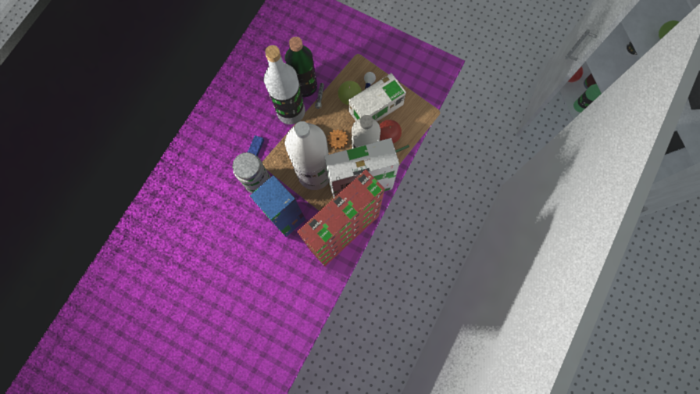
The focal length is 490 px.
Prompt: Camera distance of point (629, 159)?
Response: About 0.81 m.

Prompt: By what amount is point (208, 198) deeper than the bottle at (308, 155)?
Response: About 0.24 m.

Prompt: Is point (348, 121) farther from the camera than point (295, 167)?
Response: Yes.

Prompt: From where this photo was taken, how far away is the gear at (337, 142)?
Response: About 1.28 m.

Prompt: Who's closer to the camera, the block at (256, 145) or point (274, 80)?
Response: Point (274, 80).

